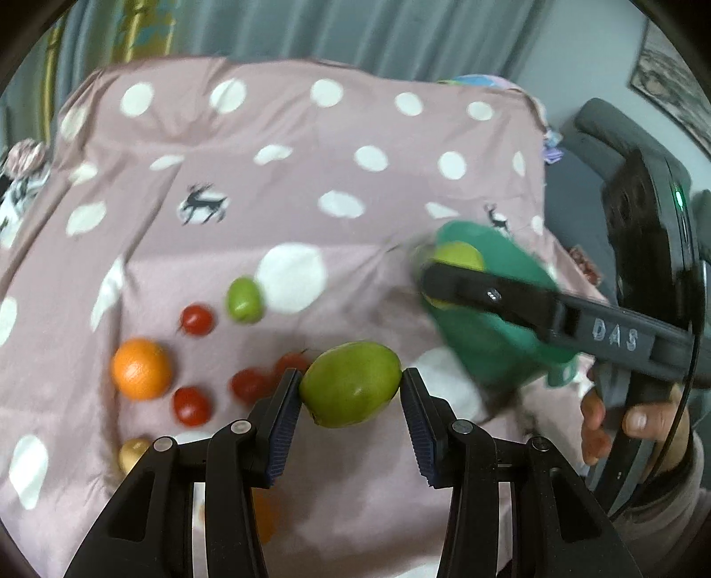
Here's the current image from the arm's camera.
**Question:** i need the depth for the pink dotted cloth near (x=276, y=187)
Report lengths in millimeters.
**Answer:** 370

**Question:** Let me know the depth of the smaller green fruit near (x=243, y=299). Report lengths in millimeters.
**Answer:** 209

**Question:** How far off is the green bowl near (x=493, y=329) from whoever took this picture? Report lengths in millimeters.
**Answer:** 191

**Question:** How distant is the smaller green fruit near (x=243, y=299) from point (x=508, y=207)? Report lengths in millimeters.
**Answer:** 628

**Question:** Between point (x=197, y=415) and point (x=497, y=97), which is at greater depth?
**Answer:** point (x=497, y=97)

**Question:** What's the camera depth reading for point (x=177, y=136)? Report lengths in millimeters.
**Answer:** 360

